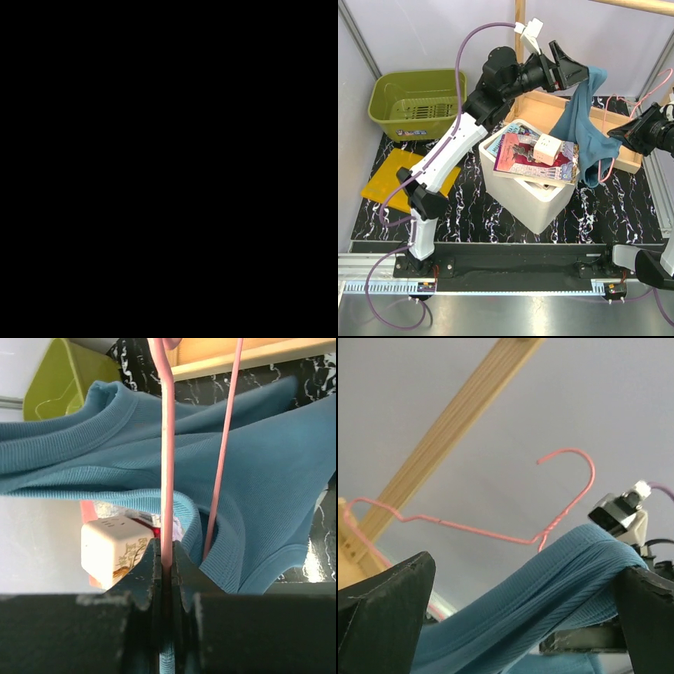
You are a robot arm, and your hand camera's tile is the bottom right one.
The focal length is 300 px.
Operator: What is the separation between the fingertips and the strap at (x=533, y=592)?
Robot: About 2.6cm straight-line.
